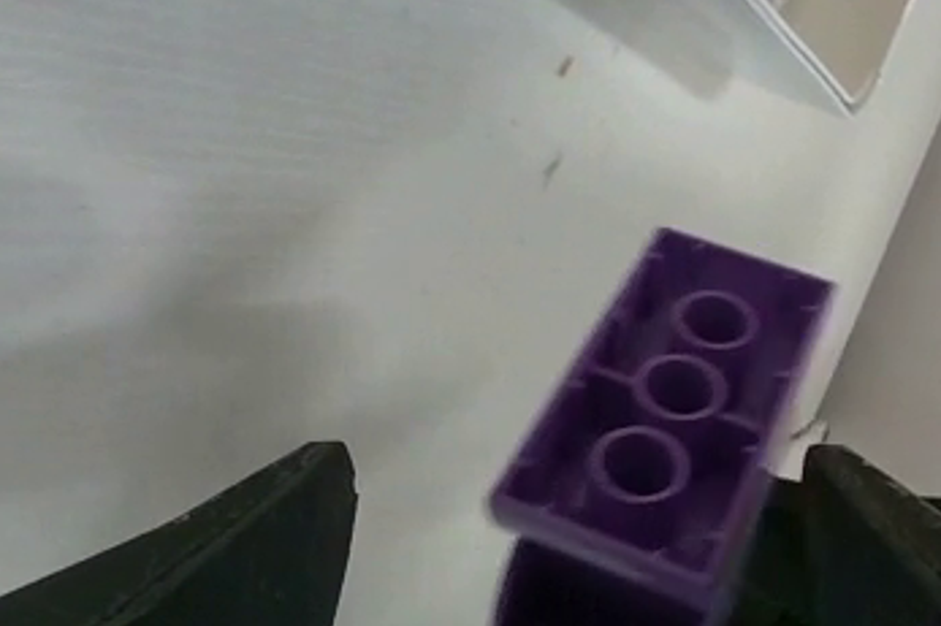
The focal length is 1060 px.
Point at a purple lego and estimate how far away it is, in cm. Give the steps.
Pixel: (635, 483)
Edges: (509, 467), (741, 542)
Size in pixels = sqrt((741 - 509)^2 + (542 - 467)^2) = 244 px
Physical size ≈ 3.4 cm
Distance = focal length * physical size / size in pixels = 1060 * 3.4 / 244 = 14.8 cm
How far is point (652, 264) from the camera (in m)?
0.174
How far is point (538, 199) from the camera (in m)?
0.266
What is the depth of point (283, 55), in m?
0.169
